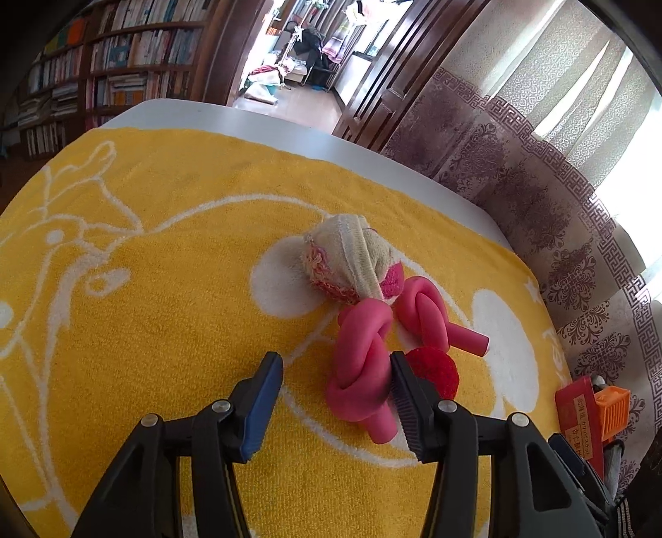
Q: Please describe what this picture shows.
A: A black two-jawed gripper is positioned above a table covered with a yellow and white patterned cloth holding knotted pink objects, a cream-and-pink fabric bundle and a fuzzy red item, with bookshelves, an open doorway and a patterned curtain in the background.
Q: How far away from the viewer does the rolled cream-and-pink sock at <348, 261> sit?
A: The camera sees the rolled cream-and-pink sock at <348, 261> at a depth of 0.135 m.
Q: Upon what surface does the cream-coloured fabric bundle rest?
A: On the yellow cloth
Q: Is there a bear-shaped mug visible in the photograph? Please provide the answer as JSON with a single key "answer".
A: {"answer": "no"}
